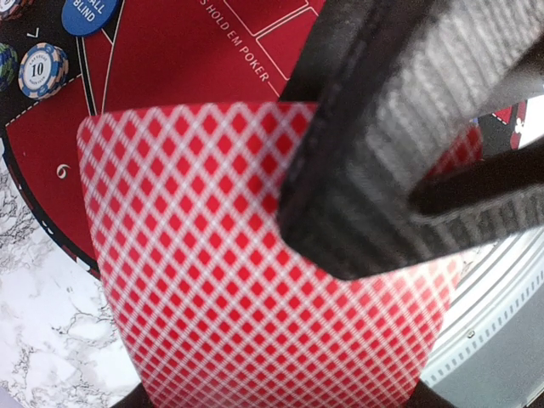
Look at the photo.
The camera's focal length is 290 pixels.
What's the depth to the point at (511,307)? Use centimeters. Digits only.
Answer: 25.6
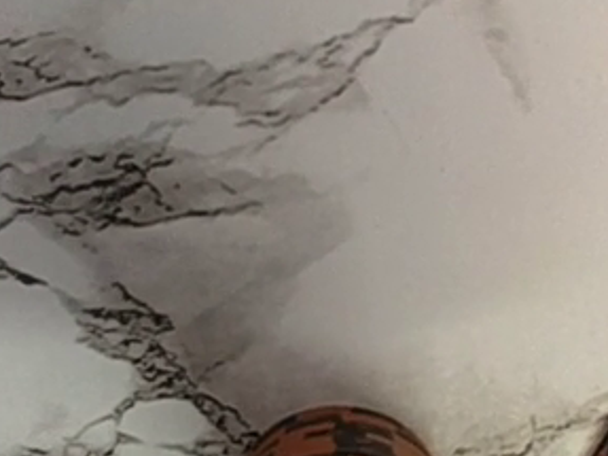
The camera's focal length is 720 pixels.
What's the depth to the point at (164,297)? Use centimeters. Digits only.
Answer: 12.9
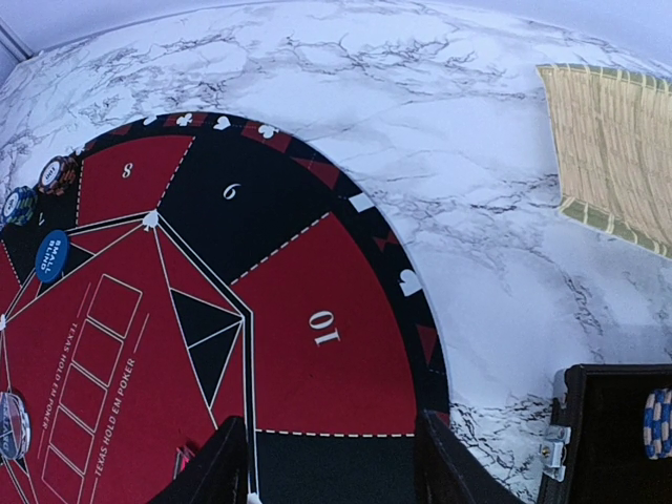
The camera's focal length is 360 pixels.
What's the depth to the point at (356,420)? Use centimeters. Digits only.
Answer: 17.7
